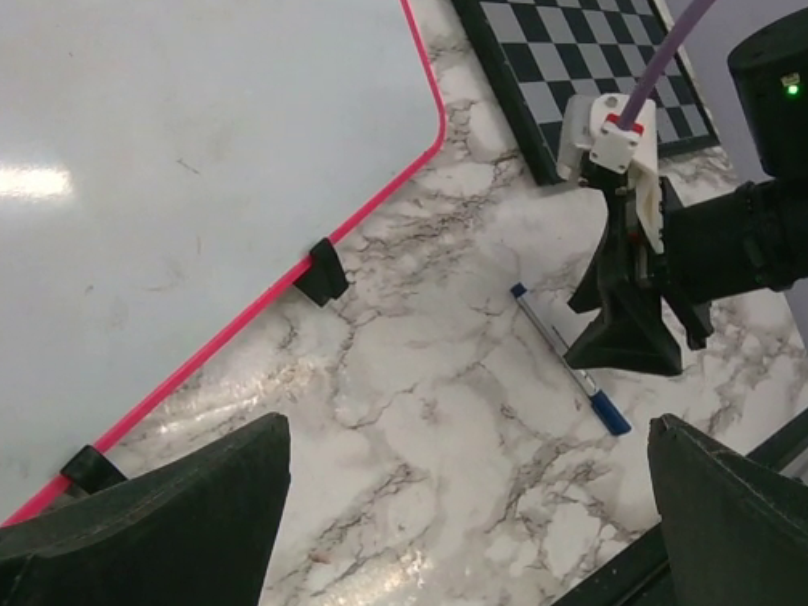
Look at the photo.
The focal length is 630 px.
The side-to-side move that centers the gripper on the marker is 9.8cm to the right.
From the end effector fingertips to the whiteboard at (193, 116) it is 20.0cm.
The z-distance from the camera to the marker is 47.3cm.
